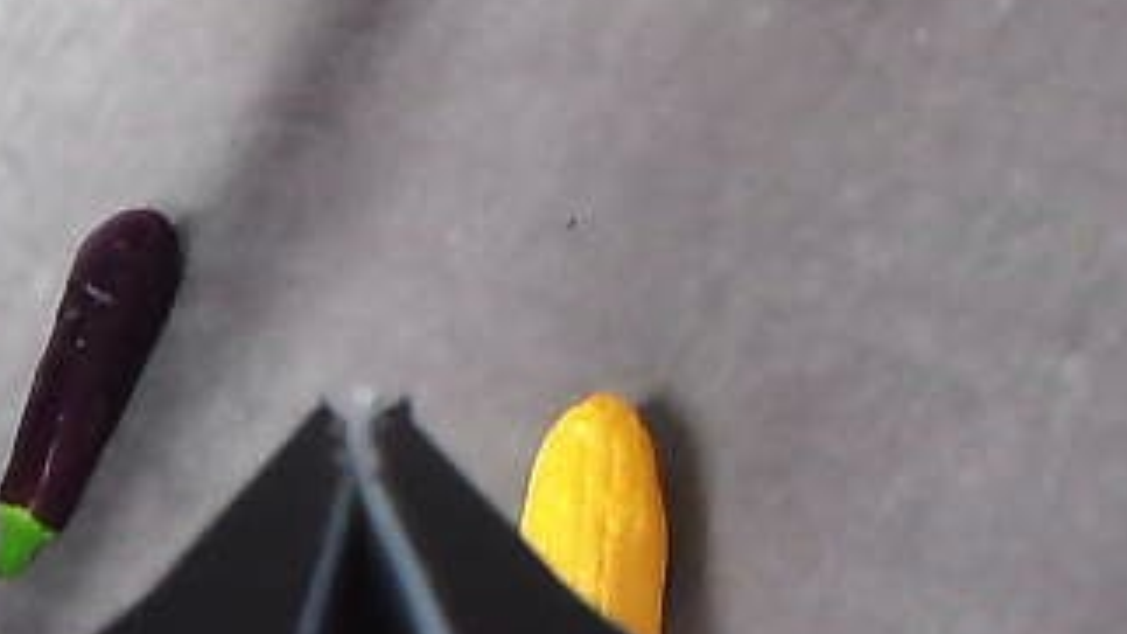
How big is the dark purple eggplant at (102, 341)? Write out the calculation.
Actual size ≈ 16.5 cm
Opposite edges: (24, 571), (149, 207)
Apparent size = √((149 − 24)² + (571 − 207)²) = 385 px
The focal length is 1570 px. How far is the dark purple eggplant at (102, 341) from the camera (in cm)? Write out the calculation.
Distance = focal length × actual size ÷ apparent size = 1570 × 16.5 ÷ 385 = 67.3 cm
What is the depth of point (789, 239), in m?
0.534
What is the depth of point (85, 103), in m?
0.851
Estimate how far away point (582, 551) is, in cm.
47.3
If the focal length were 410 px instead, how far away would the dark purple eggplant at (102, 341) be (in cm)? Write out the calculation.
Distance = focal length × actual size ÷ apparent size = 410 × 16.5 ÷ 385 = 17.6 cm
